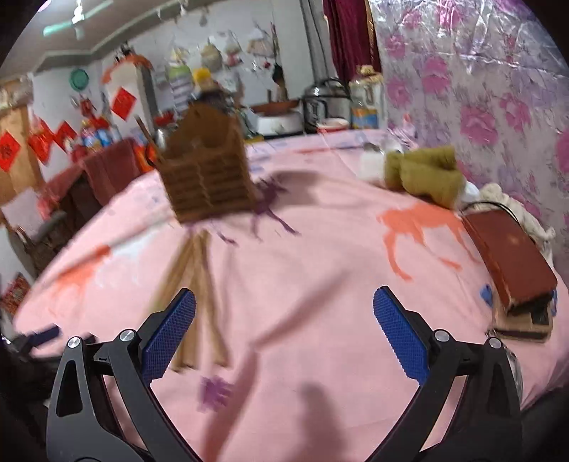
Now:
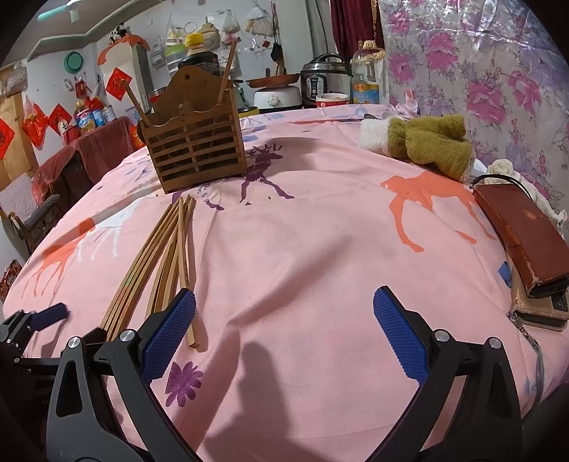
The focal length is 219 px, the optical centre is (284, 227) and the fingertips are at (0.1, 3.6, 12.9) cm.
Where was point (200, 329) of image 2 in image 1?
[226, 351]
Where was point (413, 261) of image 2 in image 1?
[403, 288]
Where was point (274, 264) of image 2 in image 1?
[284, 294]
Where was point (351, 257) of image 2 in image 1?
[350, 287]
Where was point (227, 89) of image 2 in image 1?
[234, 128]
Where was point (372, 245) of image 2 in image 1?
[368, 276]
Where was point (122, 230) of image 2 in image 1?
[139, 259]
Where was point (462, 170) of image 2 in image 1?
[453, 199]
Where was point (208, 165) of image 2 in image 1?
[220, 200]
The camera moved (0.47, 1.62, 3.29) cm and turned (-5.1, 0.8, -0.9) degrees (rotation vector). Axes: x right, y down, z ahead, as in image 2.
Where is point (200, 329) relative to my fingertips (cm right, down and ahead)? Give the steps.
Same point in image 1: (226, 351)
Lens distortion: large, but it mostly cancels out here
With the camera's turn undone = (226, 351) rotated by (5.1, -0.8, 0.9) degrees = (224, 326)
Disparity in x = 224 − 200 = 24 px
Pixels from centre = 224 − 284 = -60 px
Depth = (focal length × move right − pixels from centre × move ahead) / disparity = (219 × 0.47 − (-60) × 3.29) / 24 = (102.93 − (-197.4)) / 24 = 300.33 / 24 = 12.5 cm
Right of the camera ≈ -5.5 cm
Down from the camera ≈ 6.7 cm
From the fingertips = (right, down, depth) − fingertips = (-5.5, 6.7, 12.5) − (0.1, 3.6, 12.9) = (-5.6, 3.1, -0.4) cm
Between the fingers? no
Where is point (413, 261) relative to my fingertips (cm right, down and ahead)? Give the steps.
Same point in image 1: (403, 288)
Lens distortion: large, but it mostly cancels out here
With the camera's turn undone = (403, 288) rotated by (5.1, -0.8, 0.9) degrees = (396, 269)
Disparity in x = 396 − 413 = -17 px
Pixels from centre = 396 − 284 = 112 px
Depth = (focal length × move right − pixels from centre × move ahead) / disparity = (219 × 0.47 − 112 × 3.29) / (-17) = (102.93 − 368.48) / (-17) = -265.55 / (-17) = 15.6 cm
Right of the camera ≈ 10.6 cm
Down from the camera ≈ 2.8 cm
From the fingertips = (right, down, depth) − fingertips = (10.6, 2.8, 15.6) − (0.1, 3.6, 12.9) = (10.5, -0.8, 2.7) cm
Between the fingers? no
